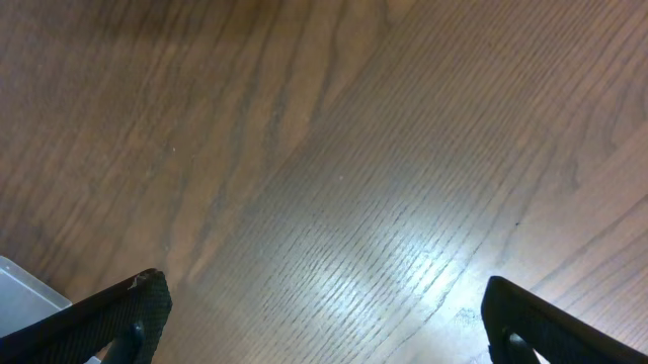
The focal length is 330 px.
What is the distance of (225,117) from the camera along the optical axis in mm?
208

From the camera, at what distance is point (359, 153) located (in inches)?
8.61

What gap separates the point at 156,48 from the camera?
19.5cm

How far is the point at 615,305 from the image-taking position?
26.4 cm

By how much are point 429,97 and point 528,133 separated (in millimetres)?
75

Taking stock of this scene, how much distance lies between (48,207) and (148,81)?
110mm

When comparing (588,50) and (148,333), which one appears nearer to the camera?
(148,333)

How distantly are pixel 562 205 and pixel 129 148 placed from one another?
30.4 cm

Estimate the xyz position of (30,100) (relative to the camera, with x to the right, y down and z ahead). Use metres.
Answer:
(-0.177, -0.049, 0.198)

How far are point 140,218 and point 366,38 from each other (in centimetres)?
18.9

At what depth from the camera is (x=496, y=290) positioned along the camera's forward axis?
3.46 inches

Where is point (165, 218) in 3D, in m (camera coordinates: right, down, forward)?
(-0.106, 0.026, 0.222)

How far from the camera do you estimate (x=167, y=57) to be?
0.646 ft

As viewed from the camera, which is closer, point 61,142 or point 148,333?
point 148,333

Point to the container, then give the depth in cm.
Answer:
(20, 288), 22.4 cm

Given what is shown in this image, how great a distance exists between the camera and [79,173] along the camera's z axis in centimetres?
21.1

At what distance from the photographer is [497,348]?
8.7 centimetres
